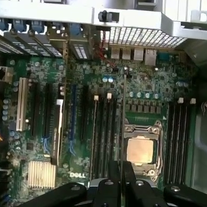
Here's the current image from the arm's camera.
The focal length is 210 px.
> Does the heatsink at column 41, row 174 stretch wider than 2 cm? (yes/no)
yes
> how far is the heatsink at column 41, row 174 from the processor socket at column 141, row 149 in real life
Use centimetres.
16.8
